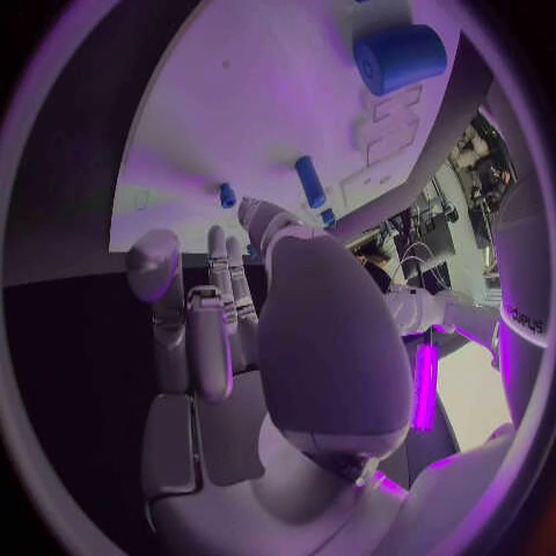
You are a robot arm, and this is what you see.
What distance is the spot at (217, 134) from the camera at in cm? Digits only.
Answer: 8.1
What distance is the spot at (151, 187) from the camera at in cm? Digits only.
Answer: 8.9
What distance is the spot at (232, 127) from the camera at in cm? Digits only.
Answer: 8.2
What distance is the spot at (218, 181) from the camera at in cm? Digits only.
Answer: 11.7
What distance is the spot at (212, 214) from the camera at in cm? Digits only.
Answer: 15.9
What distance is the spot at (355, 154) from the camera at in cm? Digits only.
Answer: 14.8
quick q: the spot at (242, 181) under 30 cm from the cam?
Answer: Yes.
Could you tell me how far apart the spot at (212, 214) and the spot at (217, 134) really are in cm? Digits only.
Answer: 8.6
